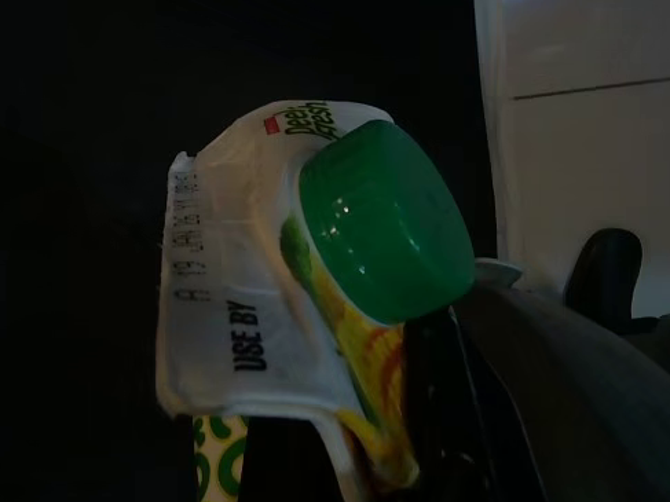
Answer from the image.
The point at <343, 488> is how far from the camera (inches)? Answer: 2.5
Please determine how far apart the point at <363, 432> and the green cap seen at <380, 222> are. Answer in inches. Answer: 1.0
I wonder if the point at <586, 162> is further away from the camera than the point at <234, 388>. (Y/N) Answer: Y
